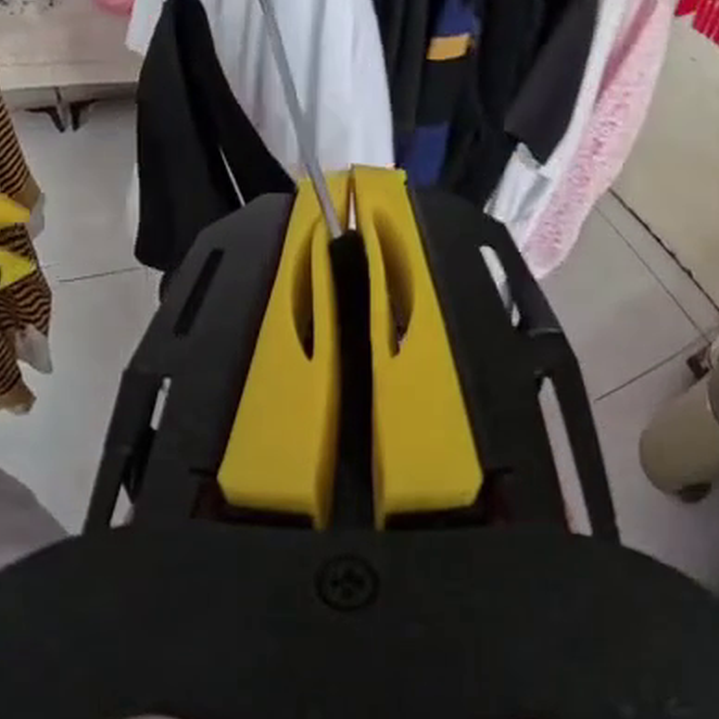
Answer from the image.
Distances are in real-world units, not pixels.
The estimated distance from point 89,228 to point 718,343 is 1.80m.
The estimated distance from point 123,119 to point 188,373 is 1.86m.
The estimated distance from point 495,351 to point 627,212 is 2.02m.
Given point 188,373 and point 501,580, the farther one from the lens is point 188,373.
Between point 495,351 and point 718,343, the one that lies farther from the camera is point 718,343.
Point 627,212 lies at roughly 1.77m from the camera.
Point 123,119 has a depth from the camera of 1.55m.
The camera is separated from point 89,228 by 1.34m.
